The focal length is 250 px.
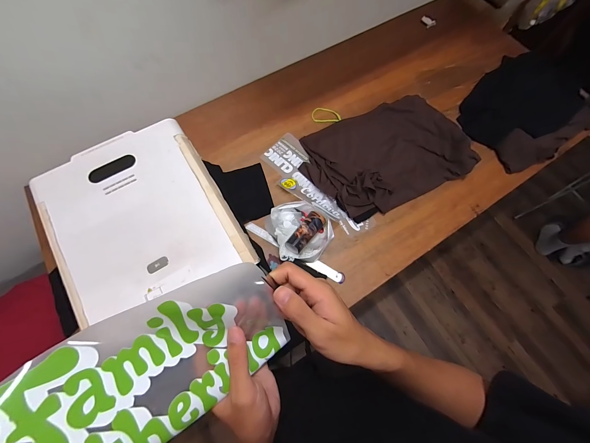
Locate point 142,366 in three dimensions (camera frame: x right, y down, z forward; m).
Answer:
(-0.127, 0.120, 0.211)

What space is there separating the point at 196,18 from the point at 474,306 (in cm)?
195.0

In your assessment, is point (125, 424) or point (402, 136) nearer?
point (125, 424)

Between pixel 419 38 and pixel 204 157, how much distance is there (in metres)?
1.099

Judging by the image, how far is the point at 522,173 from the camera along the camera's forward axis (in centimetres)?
89.4

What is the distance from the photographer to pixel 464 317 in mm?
1521

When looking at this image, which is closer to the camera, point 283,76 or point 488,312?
point 283,76

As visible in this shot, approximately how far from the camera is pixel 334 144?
2.938ft

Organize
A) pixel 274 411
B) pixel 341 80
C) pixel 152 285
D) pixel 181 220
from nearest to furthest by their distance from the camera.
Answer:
pixel 274 411 < pixel 152 285 < pixel 181 220 < pixel 341 80

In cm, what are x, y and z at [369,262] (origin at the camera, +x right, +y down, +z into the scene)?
(23.3, 12.7, 79.1)

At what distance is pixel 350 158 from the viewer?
34.41 inches

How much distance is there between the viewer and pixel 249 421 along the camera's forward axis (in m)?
0.234

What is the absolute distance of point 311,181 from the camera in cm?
86.5

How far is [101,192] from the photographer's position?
0.657 metres

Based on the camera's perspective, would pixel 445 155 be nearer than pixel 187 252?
No

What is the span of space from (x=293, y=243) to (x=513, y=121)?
2.852 ft

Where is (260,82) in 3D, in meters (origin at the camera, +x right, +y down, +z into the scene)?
(-0.144, -0.569, 1.043)

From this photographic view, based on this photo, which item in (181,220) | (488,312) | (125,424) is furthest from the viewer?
(488,312)

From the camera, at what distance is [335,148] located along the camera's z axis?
889mm

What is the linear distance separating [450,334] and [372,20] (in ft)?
5.635

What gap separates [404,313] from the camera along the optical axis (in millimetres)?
1492

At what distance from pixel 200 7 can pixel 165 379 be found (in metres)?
0.983

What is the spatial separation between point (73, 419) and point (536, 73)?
4.192ft
